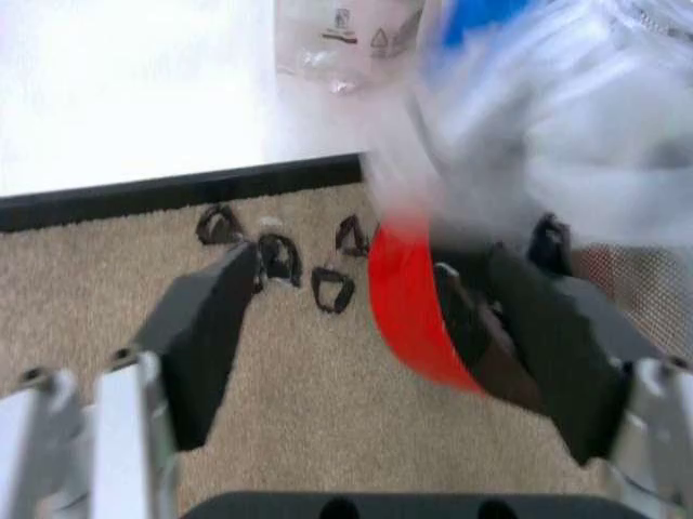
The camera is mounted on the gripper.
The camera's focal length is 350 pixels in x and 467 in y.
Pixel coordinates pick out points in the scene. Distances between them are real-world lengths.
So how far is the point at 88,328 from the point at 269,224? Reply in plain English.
26.0 cm or so.
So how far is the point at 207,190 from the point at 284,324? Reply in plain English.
19.2 cm or so.
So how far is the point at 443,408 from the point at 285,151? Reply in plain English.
36.0 cm or so.
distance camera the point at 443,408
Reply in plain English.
About 49.8 cm.
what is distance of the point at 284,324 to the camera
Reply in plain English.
The depth is 50.1 cm.
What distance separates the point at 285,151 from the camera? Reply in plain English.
51.9 cm or so.
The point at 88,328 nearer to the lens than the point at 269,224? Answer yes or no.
yes
